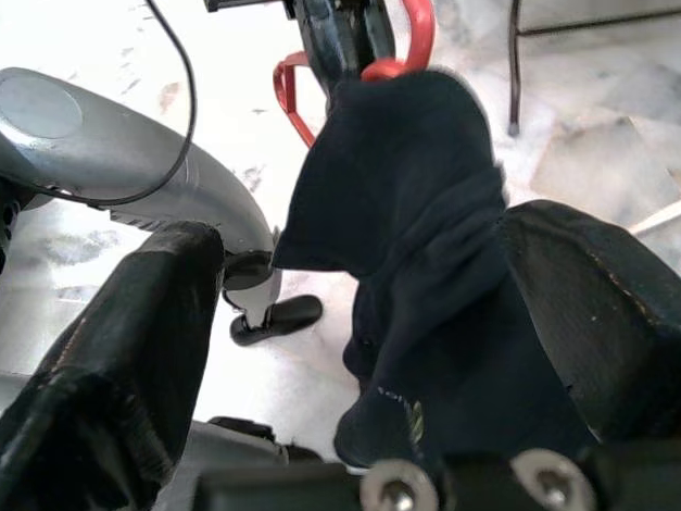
Q1. Depth to pixel (671, 156), please. No need to be exact. Answer in a sentence.
A1. The distance between the camera and pixel (671, 156) comes out to 95 cm.

Q2. Quick one: depth of pixel (585, 262)? No need to be exact. Answer in a sentence.
A2. The range from the camera to pixel (585, 262) is 7 cm.

Q3. Of pixel (117, 126) and pixel (651, 154), which has the smaller depth? Answer in a sentence.
A3. Of pixel (117, 126) and pixel (651, 154), the one in front from the camera's view is pixel (117, 126).

Q4. Which is farther away in this picture, pixel (543, 132) or pixel (186, 198)? Answer in a sentence.
A4. Of pixel (543, 132) and pixel (186, 198), the more distant from the viewpoint is pixel (543, 132).

Q5. From this vantage point, how far off is pixel (653, 160)? No need to be exact. Answer in a sentence.
A5. Relative to the camera, pixel (653, 160) sits at a depth of 95 cm.

Q6. Pixel (117, 126) from pixel (543, 132), distance? No need to be exact. Answer in a sentence.
A6. Going straight from pixel (117, 126) to pixel (543, 132) covers 94 cm.

Q7. How long would a straight line from pixel (653, 160) to pixel (585, 262) be? No need to be exact. Answer in a sentence.
A7. In the real scene, pixel (653, 160) and pixel (585, 262) are separated by 110 cm, point to point.

